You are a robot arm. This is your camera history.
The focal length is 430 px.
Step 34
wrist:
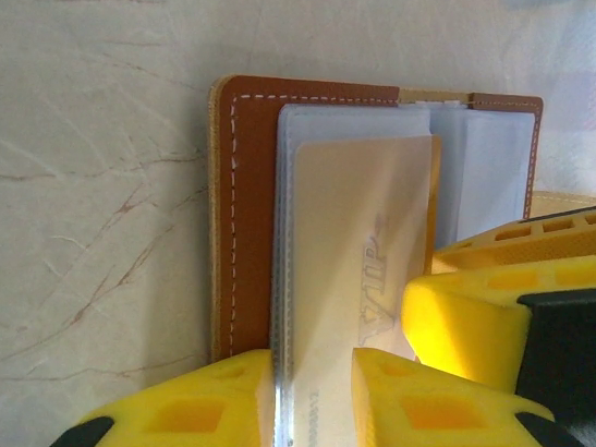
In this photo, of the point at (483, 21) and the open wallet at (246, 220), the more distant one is the point at (483, 21).
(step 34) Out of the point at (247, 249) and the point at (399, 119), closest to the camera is the point at (247, 249).
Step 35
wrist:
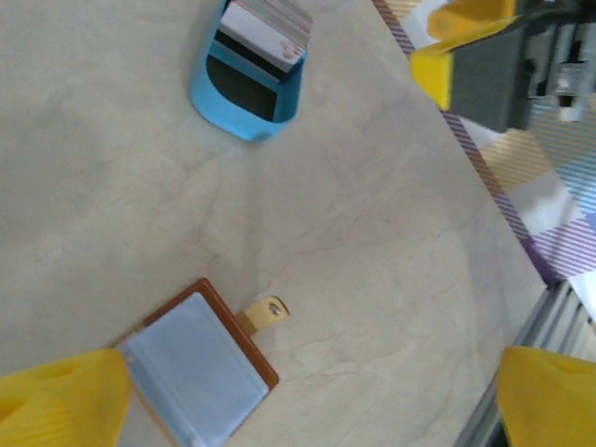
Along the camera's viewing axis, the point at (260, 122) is 15.3 in out.
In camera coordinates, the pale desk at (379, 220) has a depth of 19.5 in.
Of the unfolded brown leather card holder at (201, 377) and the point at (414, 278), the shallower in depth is the unfolded brown leather card holder at (201, 377).
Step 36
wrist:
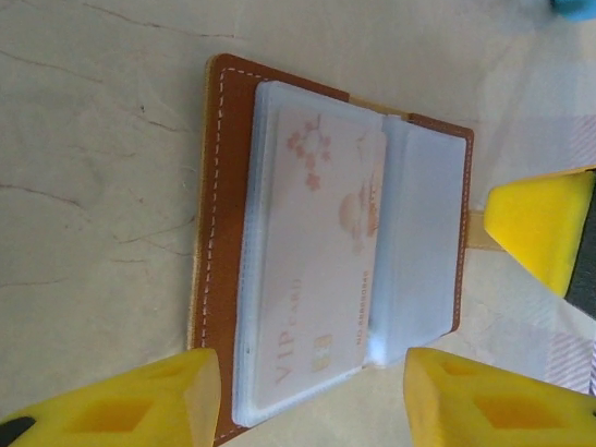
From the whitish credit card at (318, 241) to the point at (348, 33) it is 3.0 in.
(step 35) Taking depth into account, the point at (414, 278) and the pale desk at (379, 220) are 3.1 in apart.
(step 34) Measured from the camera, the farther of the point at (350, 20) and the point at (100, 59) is the point at (350, 20).
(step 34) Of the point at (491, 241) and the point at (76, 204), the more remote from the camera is the point at (491, 241).
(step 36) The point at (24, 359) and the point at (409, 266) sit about 5.3 in from each other.
